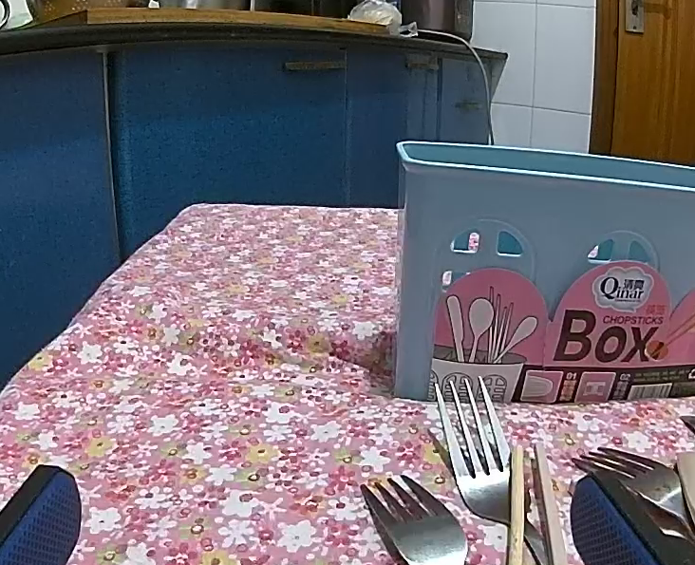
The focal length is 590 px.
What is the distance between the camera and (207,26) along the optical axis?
631 millimetres

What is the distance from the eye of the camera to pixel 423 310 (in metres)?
0.256

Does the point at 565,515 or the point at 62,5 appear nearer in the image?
the point at 565,515

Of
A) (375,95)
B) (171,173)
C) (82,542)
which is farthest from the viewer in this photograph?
(375,95)

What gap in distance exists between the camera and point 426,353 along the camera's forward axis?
262 millimetres

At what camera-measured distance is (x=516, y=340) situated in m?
0.253

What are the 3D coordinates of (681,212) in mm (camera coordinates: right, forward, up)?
(147, 226, 32)

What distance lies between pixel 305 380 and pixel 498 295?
0.101 metres

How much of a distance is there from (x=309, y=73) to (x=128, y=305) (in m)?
0.624

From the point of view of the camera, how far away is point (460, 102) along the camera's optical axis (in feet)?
4.460

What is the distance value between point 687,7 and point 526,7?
0.461 meters

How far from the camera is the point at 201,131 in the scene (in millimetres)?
691

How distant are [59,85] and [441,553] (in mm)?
540

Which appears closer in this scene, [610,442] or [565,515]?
[565,515]

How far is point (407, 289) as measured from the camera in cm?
25.7

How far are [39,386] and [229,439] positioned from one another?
0.350ft

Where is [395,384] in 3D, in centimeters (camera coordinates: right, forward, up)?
(2.3, 27.6, -4.8)

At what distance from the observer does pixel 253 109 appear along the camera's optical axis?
763 mm

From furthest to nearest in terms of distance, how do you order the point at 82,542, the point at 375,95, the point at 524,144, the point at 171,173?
the point at 524,144, the point at 375,95, the point at 171,173, the point at 82,542

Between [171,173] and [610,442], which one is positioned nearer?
[610,442]

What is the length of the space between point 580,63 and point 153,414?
1524 mm

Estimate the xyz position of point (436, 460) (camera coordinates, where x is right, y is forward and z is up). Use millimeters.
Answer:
(35, 220, -69)

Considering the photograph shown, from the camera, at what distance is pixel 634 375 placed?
25.8 centimetres
